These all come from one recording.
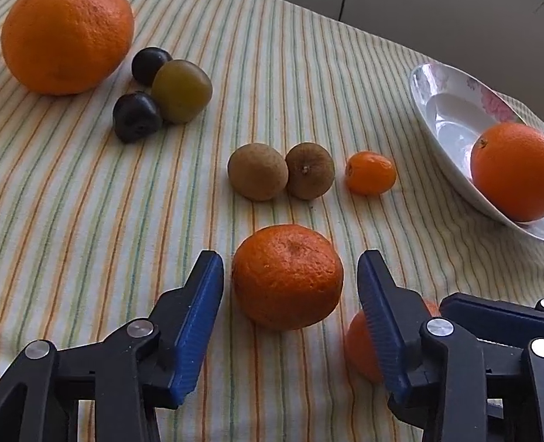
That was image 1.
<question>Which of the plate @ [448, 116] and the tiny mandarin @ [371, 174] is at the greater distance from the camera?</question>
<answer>plate</answer>
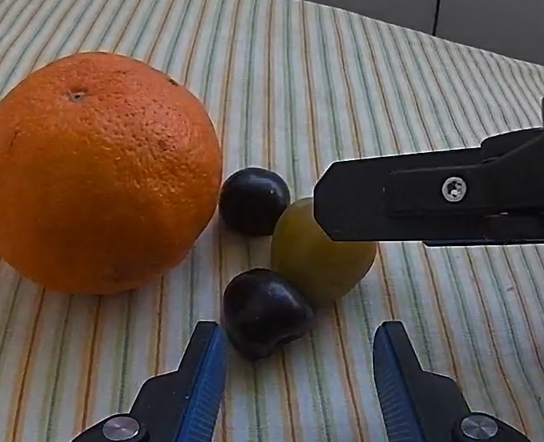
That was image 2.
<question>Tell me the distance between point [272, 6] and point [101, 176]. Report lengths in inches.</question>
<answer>7.9</answer>
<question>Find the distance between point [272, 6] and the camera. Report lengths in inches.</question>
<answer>10.5</answer>
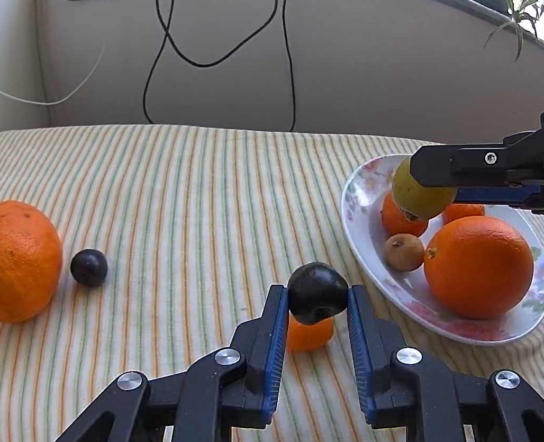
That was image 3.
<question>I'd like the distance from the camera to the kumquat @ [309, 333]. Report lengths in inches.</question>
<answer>6.2</answer>
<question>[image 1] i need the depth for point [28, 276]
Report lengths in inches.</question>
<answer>4.3</answer>
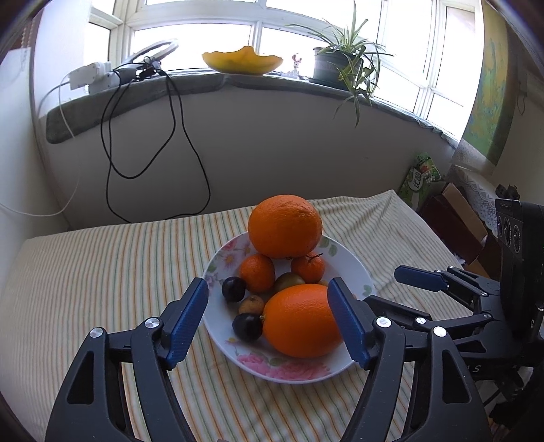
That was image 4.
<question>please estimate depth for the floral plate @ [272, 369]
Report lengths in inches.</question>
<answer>5.4</answer>
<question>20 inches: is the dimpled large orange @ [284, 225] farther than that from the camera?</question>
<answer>no</answer>
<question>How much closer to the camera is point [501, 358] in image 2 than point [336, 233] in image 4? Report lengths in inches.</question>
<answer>6.0</answer>
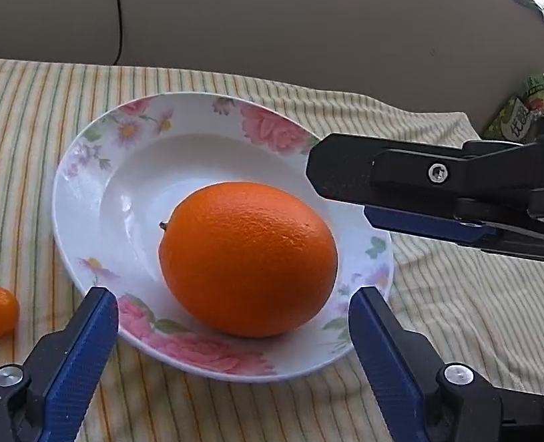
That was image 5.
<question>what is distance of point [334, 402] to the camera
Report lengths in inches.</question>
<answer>7.2</answer>
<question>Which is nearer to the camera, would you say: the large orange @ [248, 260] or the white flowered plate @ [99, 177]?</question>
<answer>large orange</answer>
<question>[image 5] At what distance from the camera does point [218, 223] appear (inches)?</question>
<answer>5.9</answer>
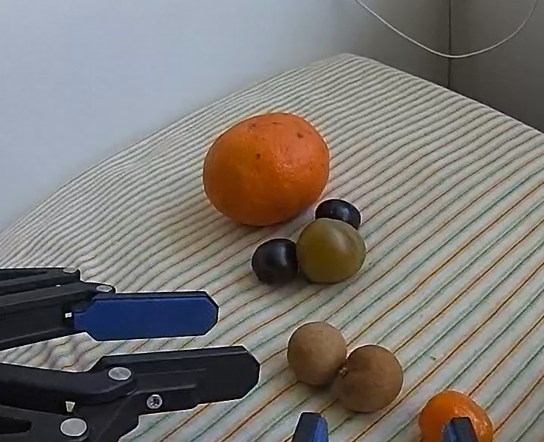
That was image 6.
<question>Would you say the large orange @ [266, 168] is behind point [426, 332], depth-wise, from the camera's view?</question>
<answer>yes</answer>
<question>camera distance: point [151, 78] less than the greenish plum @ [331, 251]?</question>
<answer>no</answer>
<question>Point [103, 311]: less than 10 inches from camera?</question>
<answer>yes</answer>
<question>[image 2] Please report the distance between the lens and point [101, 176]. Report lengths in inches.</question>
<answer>4.2</answer>
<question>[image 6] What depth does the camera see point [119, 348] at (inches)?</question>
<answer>9.1</answer>
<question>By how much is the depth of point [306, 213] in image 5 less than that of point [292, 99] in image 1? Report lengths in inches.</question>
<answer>2.0</answer>
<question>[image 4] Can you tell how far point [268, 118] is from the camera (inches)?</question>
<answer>16.3</answer>
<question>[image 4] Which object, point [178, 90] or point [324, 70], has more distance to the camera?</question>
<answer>point [324, 70]</answer>
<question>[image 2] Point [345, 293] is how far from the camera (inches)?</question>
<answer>5.9</answer>
